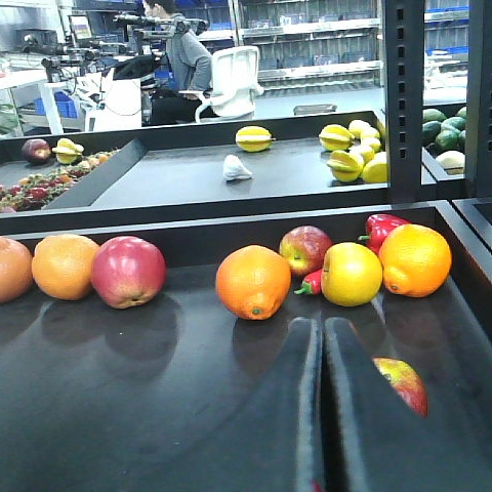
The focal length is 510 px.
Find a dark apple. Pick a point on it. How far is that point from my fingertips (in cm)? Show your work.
Where the fingertips would meet: at (320, 358), depth ≈ 12.0 cm
Dark apple: at (36, 151), depth ≈ 146.1 cm
Ahead = object depth - fingertip depth = 146.1 - 12.0 = 134.1 cm
Right of the fingertips ≈ -81.1 cm
Down from the fingertips ≈ -26.2 cm
Straight-line distance = sqrt(ahead^2 + right^2 + down^2) = sqrt(134.1^2 + (-81.1)^2 + (-26.2)^2) = 158.9 cm
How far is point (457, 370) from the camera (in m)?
0.53
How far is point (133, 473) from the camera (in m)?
0.44
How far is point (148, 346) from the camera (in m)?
0.61
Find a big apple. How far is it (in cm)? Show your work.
Location: (129, 269)
Opposite edges: (128, 236), (128, 306)
Size in the image = 306 - 236 = 70 px
Actual size ≈ 9.5 cm
Depth = focal length * actual size / size in the image = 510 * 9.5 / 70 = 69.2 cm
